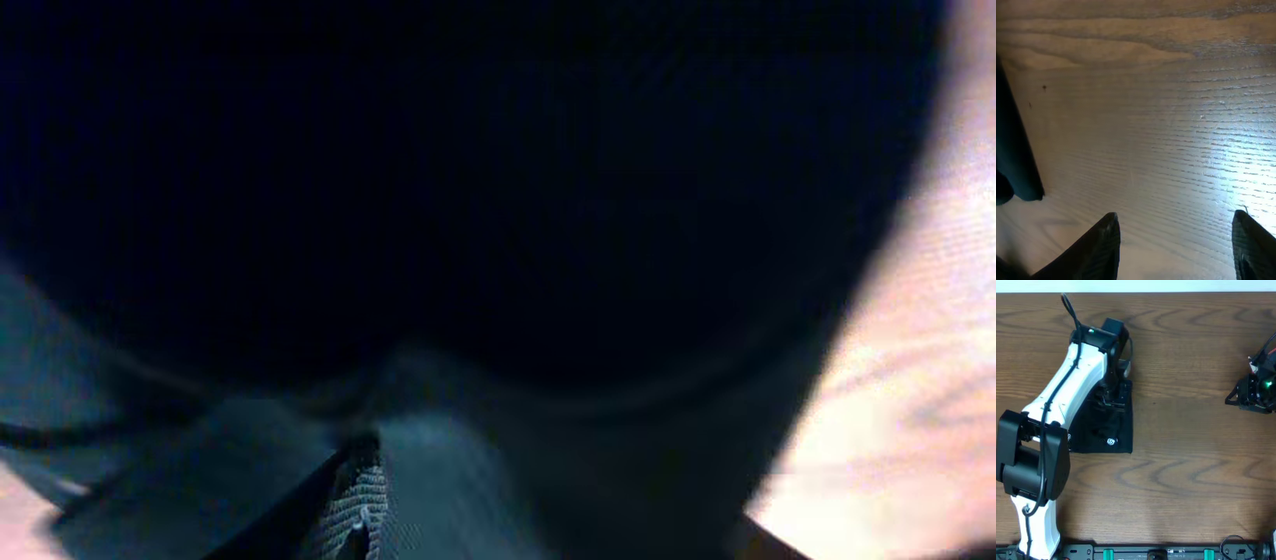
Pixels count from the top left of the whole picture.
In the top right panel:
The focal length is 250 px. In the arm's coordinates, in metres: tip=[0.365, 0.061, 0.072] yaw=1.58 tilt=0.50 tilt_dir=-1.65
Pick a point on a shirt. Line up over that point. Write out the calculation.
Shirt: at (1001, 140)
Going straight down, the gripper lands at: (1237, 149)
Gap right in the picture: about -0.258 m
Gap up in the picture: about -0.040 m (measured in the arm's xy plane; from this camera angle, the point appears above the landing spot)
Picture right, in the arm's axes = (cos(yaw), sin(yaw)) = (cos(1.58), sin(1.58)) = (-0.009, 1.000)
Picture up, in the arm's axes = (-sin(yaw), cos(yaw)) = (-1.000, -0.009)
Move = gap right * picture right + gap up * picture up = -0.258 * (-0.009, 1.000) + (-0.040) * (-1.000, -0.009) = (0.042, -0.258) m
New position = tip + move = (0.365, 0.061) + (0.042, -0.258) = (0.407, -0.197) m
Length of the move = sqrt(0.042^2 + (-0.258)^2) = 0.261 m
Lined up before the move (within 0.02 m)? 0.261 >= 0.02, so no
